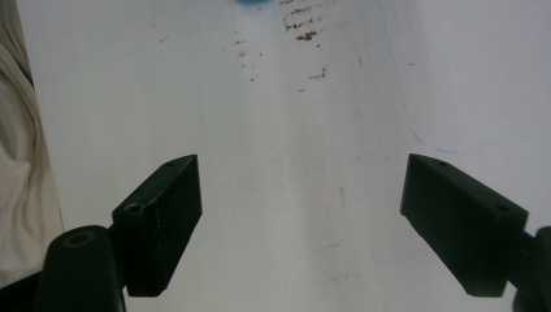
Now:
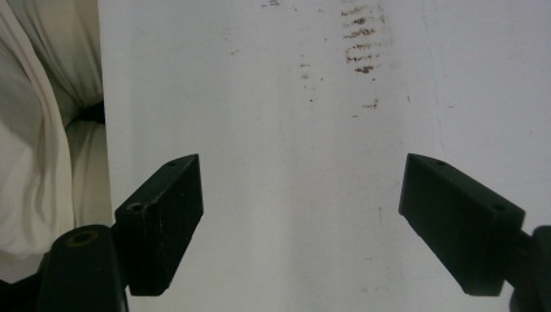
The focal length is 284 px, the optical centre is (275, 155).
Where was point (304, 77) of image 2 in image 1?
[241, 55]
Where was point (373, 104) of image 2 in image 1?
[321, 74]
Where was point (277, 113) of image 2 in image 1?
[217, 99]
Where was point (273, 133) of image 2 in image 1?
[215, 121]
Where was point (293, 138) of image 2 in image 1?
[236, 123]
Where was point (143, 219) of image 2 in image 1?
on the gripper
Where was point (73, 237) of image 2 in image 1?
on the gripper
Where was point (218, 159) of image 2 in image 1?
[162, 156]
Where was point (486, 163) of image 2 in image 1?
[459, 123]
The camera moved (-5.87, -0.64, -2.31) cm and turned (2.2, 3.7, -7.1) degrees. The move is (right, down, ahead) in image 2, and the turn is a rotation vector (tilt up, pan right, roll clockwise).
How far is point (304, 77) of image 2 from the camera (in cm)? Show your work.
Same point in image 1: (241, 55)
Lens distortion: small
Without the rotation = (241, 55) rotated by (-2.2, -3.7, 7.1) degrees = (235, 62)
Shift in x = 235 − 304 = -69 px
Pixels from centre = 235 − 275 = -40 px
Depth = (focal length × move right − pixels from centre × move ahead) / shift = (284 × (-5.87) − (-40) × (-2.31)) / (-69) = (-1667.08 − 92.4) / (-69) = -1759.48 / (-69) = 25.5 cm
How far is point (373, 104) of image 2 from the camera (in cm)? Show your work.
Same point in image 1: (321, 74)
Lens distortion: small
Without the rotation = (321, 74) rotated by (-2.2, -3.7, 7.1) degrees = (311, 91)
Shift in x = 311 − 373 = -62 px
Pixels from centre = 311 − 275 = 36 px
Depth = (focal length × move right − pixels from centre × move ahead) / shift = (284 × (-5.87) − 36 × (-2.31)) / (-62) = (-1667.08 − (-83.16)) / (-62) = -1583.92 / (-62) = 25.5 cm
